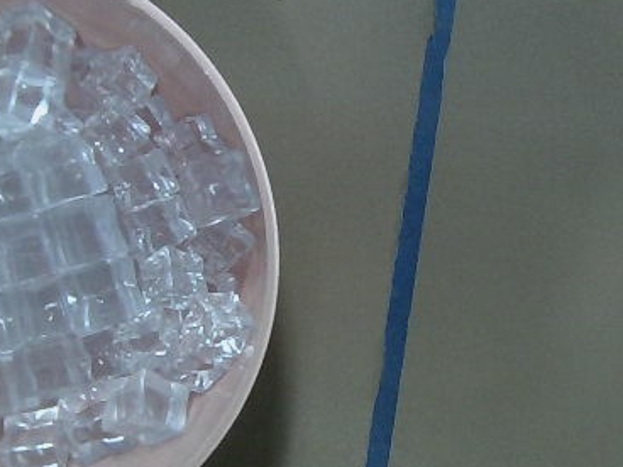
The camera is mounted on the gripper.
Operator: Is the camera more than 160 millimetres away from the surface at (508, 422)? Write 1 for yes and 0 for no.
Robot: 1
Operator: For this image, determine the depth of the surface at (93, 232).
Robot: Maybe 301 millimetres.
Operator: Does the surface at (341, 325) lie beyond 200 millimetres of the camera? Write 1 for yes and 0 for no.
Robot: 1
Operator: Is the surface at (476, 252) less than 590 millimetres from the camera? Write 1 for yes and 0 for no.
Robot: 1
